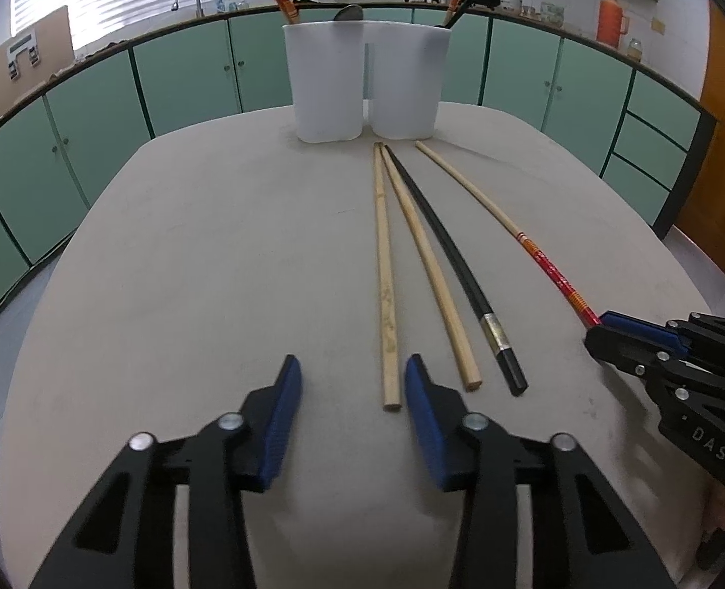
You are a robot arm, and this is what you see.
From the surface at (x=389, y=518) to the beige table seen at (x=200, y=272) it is 156 millimetres.
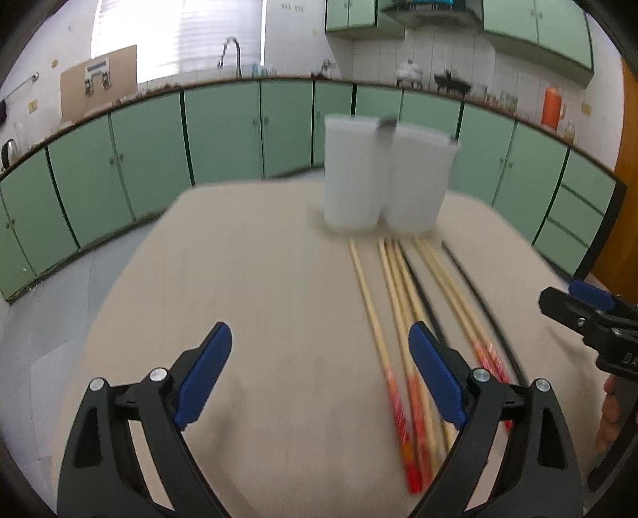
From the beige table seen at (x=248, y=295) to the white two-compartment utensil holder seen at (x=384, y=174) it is 173 millimetres.
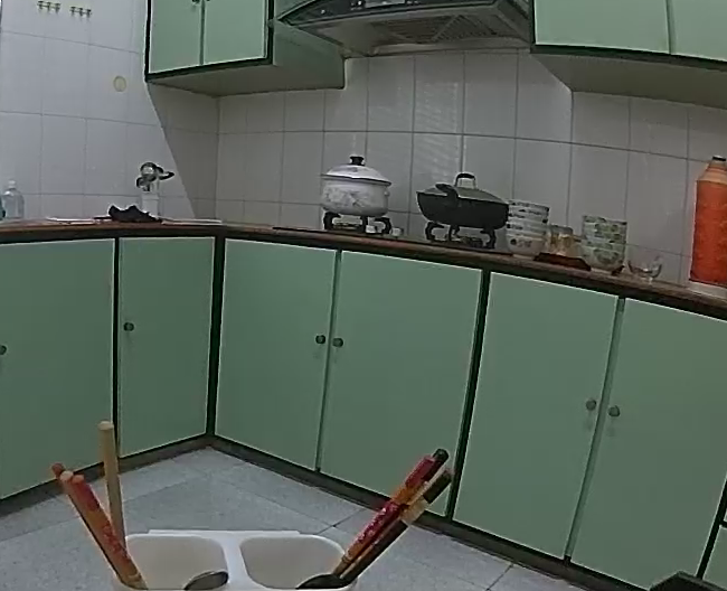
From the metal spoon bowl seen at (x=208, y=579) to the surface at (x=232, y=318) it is 1934 millimetres.
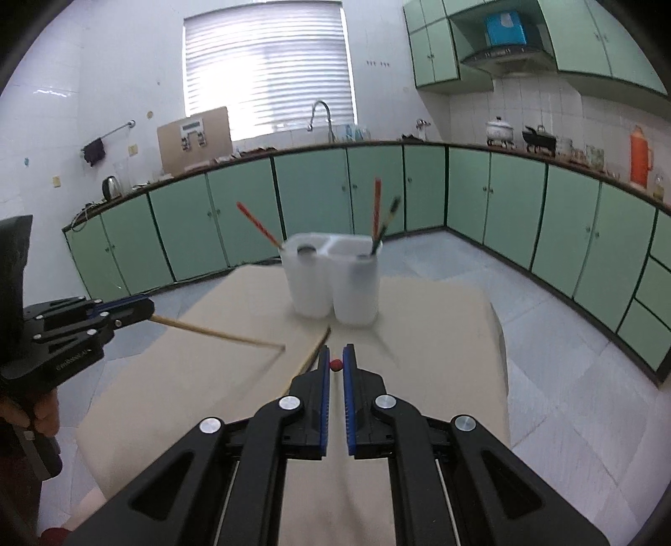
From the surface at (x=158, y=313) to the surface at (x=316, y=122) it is 1902 millimetres.
